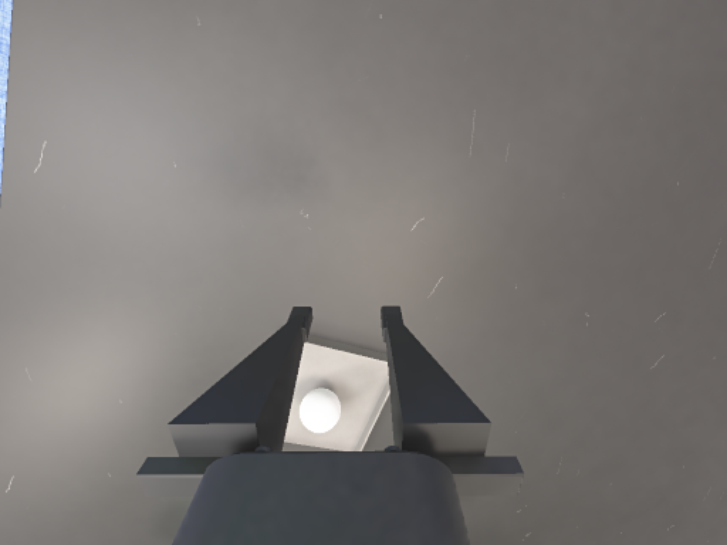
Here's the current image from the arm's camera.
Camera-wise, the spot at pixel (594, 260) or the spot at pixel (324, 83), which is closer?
spot at pixel (324, 83)

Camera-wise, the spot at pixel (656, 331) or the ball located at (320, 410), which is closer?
ball located at (320, 410)

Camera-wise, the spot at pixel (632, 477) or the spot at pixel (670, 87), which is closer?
spot at pixel (670, 87)

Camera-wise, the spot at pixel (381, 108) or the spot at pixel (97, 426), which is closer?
spot at pixel (381, 108)

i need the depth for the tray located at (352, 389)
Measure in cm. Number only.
36

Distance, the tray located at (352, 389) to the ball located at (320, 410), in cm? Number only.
5

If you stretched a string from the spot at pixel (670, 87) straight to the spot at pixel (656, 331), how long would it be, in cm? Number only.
29

